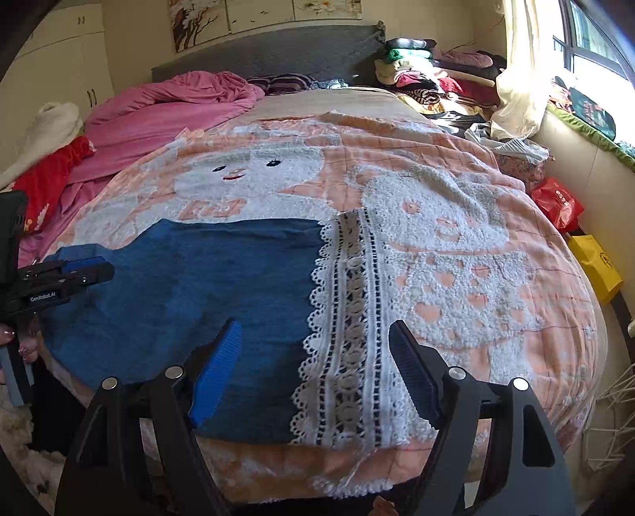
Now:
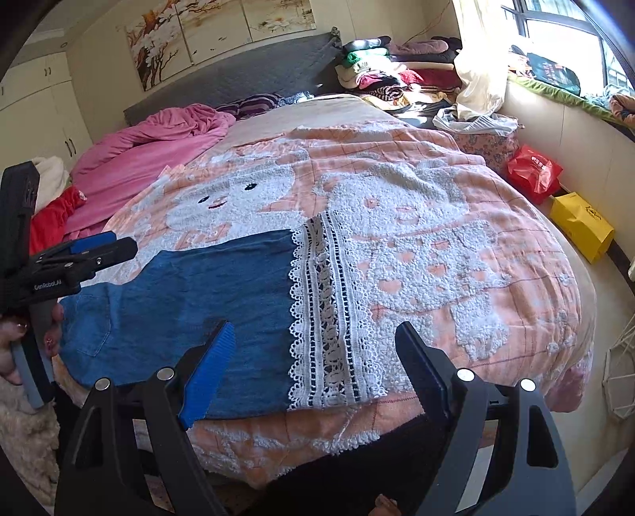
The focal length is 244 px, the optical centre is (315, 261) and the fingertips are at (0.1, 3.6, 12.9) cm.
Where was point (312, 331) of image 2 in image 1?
[330, 351]
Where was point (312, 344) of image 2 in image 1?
[327, 365]
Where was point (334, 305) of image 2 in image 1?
[365, 324]
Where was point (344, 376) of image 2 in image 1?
[362, 414]
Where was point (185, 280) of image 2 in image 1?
[182, 259]
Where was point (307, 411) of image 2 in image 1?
[313, 449]
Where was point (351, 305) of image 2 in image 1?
[384, 328]
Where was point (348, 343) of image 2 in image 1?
[377, 375]
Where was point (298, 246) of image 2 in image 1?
[326, 244]
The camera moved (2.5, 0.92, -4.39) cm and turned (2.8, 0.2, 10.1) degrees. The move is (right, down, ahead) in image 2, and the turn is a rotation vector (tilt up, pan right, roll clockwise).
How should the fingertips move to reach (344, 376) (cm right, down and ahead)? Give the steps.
Same point in image 1: (362, 414)
Lens distortion: too large to triangulate
Depth by eye ≈ 15.5 cm
Right of the camera ≈ 2.0 cm
Down from the camera ≈ 8.0 cm
Offset = (right, down, depth) − fingertips = (2.0, 8.0, 15.5) − (0.1, 3.6, 12.9) = (1.9, 4.4, 2.6) cm
Between the fingers? no
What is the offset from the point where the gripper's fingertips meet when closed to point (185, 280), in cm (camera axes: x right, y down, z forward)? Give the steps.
Same point in image 1: (182, 259)
Lens distortion: significant, but it mostly cancels in the depth
Corrected for the turn = (182, 259) rotated by (-2.8, -0.2, -10.1) degrees = (183, 294)
Parallax in y = 294 − 280 = 14 px
Pixels from centre = 294 − 261 = 33 px
Depth = (focal length × move down − pixels from centre × move ahead) ÷ parallax = (244 × 0.92 − 33 × (-4.39)) ÷ 14 = (224.48 − (-144.87)) ÷ 14 = 369.35 ÷ 14 = 26.4 cm
Right of the camera ≈ -15.7 cm
Down from the camera ≈ 2.3 cm
Offset = (right, down, depth) − fingertips = (-15.7, 2.3, 26.4) − (0.1, 3.6, 12.9) = (-15.8, -1.3, 13.5) cm
Between the fingers? no
